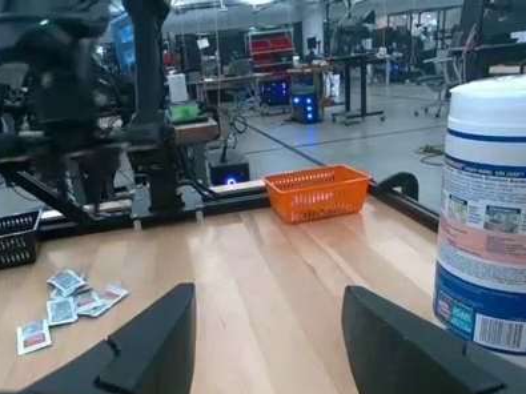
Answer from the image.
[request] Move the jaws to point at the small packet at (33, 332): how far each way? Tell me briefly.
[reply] The offset is 0.217 meters left and 0.196 meters down.
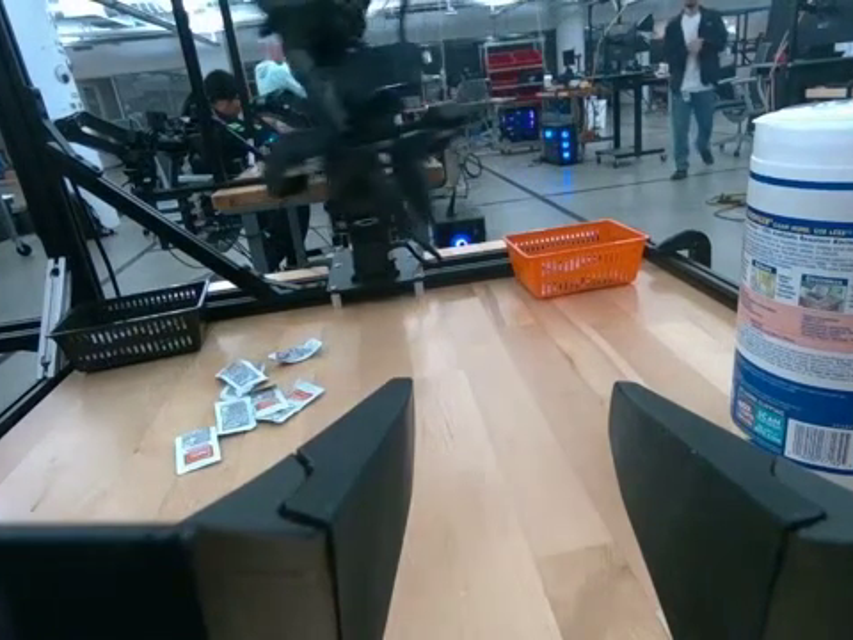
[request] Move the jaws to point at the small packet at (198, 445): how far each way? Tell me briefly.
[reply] The offset is 0.216 meters left and 0.196 meters down.
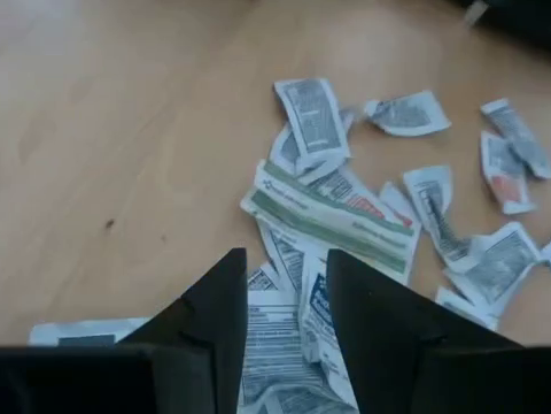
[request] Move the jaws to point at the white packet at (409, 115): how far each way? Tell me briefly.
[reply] The offset is 0.090 meters right and 0.027 meters up.
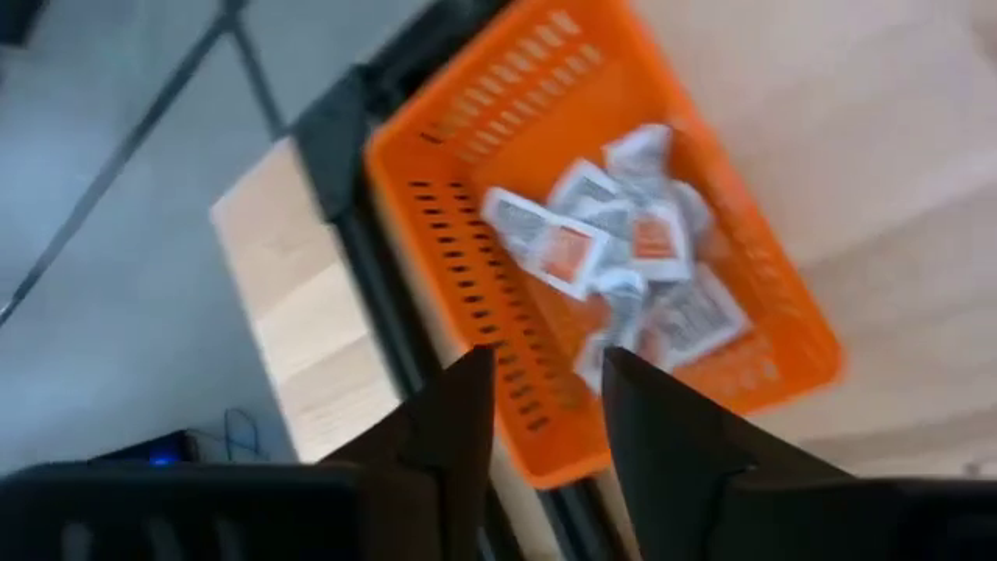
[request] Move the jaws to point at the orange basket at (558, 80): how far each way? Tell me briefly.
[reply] The offset is 0.012 meters right and 0.064 meters up.
